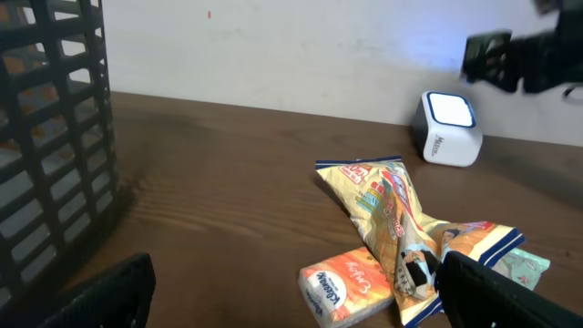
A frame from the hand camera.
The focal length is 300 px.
Operator: How much should the claw move across and up or down to aim at the packet located at [344, 288]? Round it. Write numbers in words.
Robot: Four centimetres right / twelve centimetres down.
Operator: How deep is the packet located at [344, 288] relative to the fingertips, in the gripper's pointing direction? Round it. Write numbers in words.
Robot: Ten centimetres.
